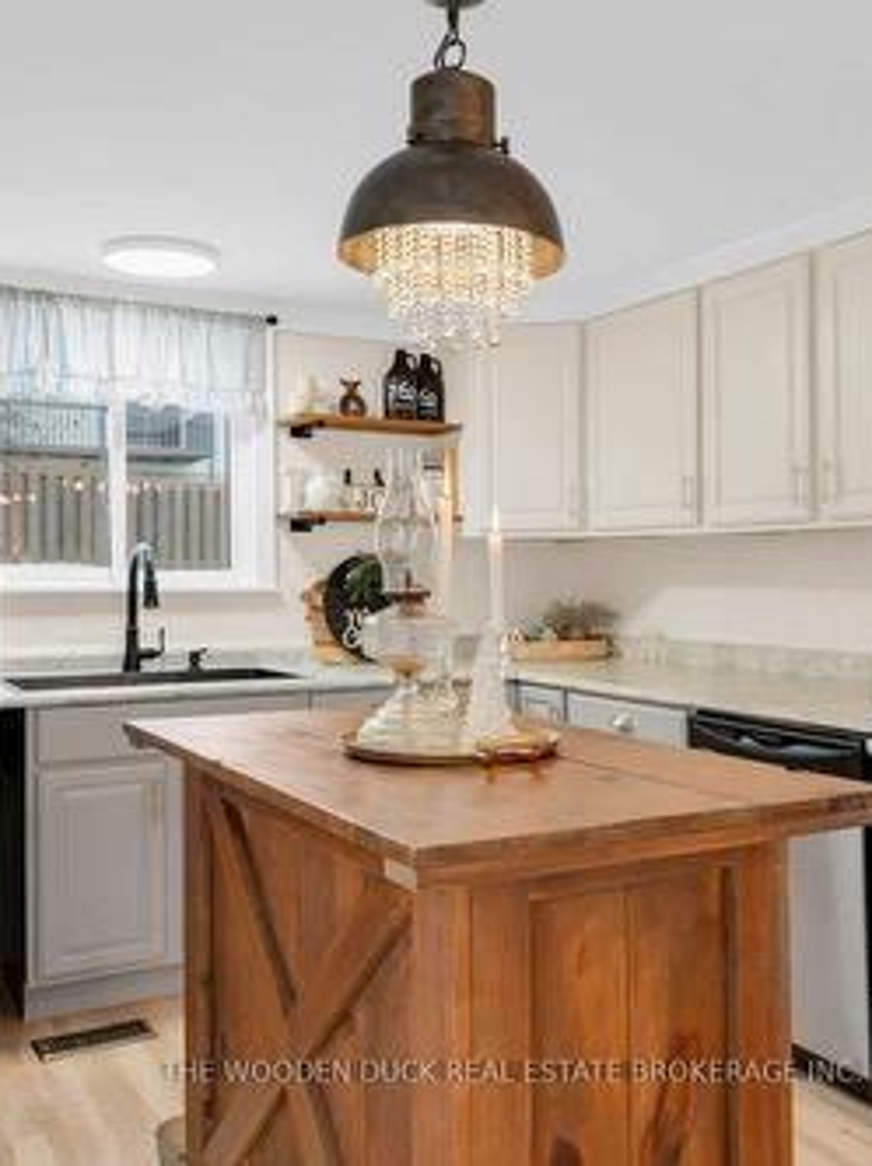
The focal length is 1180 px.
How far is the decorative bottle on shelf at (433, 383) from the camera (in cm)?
462.5
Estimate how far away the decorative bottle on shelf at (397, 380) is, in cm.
454.3
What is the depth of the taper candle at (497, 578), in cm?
166.0
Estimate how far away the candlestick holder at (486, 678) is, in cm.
177.6
